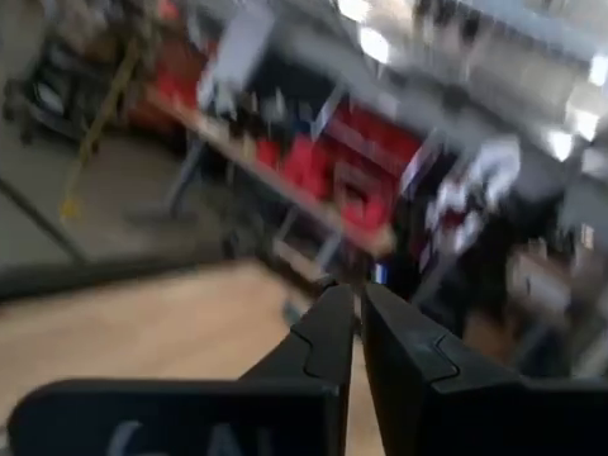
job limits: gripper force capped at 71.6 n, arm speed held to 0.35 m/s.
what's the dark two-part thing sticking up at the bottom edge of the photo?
it looks like the robot's own gripper.
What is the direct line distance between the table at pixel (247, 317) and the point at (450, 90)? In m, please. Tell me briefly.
About 3.56 m apart.
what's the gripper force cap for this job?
the gripper force is capped at 71.6 n.
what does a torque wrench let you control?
how tightly a bolt is turned
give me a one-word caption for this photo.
workshop
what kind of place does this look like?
a cluttered indoor workshop or lab
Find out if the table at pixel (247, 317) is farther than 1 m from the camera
no
